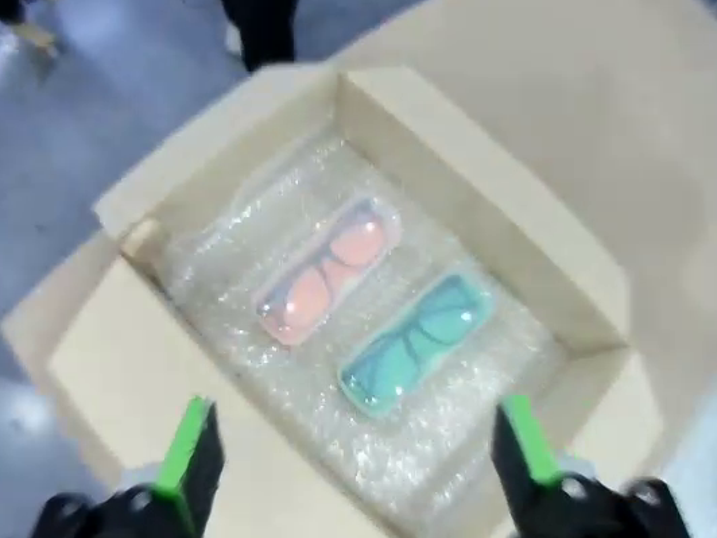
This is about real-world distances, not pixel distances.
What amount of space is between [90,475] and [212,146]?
1.214m

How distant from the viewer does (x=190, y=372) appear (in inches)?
13.50

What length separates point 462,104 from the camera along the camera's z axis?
52.7 centimetres

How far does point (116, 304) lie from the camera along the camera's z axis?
35.6 centimetres

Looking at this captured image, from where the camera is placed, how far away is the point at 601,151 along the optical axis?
0.536 meters

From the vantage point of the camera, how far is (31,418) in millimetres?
1183

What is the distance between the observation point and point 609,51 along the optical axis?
0.597 meters

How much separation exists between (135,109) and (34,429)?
1.082 m

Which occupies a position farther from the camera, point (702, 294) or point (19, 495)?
point (19, 495)

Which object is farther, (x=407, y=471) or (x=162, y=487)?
(x=407, y=471)

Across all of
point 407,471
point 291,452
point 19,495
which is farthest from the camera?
point 19,495

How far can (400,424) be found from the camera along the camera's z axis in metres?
0.436

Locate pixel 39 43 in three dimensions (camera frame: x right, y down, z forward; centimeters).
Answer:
(-121.3, -87.4, 145.3)

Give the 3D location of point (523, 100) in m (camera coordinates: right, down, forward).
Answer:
(0.198, -0.201, 0.539)

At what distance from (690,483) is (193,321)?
638 mm

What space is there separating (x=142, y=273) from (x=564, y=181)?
0.448m

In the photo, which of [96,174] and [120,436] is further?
[96,174]

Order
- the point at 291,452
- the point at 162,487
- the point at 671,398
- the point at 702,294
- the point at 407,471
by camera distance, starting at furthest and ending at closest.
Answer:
the point at 702,294 → the point at 671,398 → the point at 407,471 → the point at 291,452 → the point at 162,487

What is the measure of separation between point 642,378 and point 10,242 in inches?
65.96

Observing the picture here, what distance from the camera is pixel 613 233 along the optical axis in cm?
50.5

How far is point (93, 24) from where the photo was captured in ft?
5.081

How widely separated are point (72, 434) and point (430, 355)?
1.150 ft

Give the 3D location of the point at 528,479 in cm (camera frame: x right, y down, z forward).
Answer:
(4.0, 4.8, 10.1)
